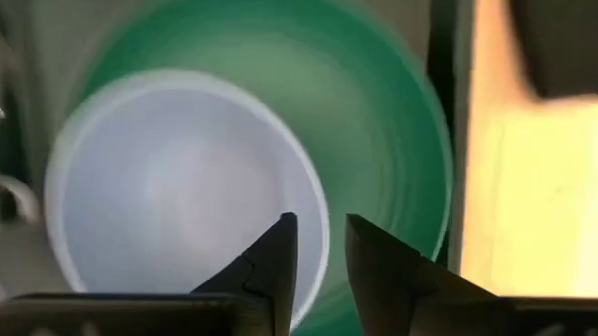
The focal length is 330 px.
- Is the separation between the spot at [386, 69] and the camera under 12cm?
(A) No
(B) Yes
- A
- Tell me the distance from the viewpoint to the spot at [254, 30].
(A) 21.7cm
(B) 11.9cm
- A
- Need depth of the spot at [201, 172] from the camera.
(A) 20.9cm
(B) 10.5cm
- A
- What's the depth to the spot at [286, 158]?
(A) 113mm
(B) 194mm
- B
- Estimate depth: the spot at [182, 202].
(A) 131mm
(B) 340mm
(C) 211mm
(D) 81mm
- C
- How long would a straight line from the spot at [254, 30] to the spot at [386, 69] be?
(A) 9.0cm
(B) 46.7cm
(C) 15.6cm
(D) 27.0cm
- A
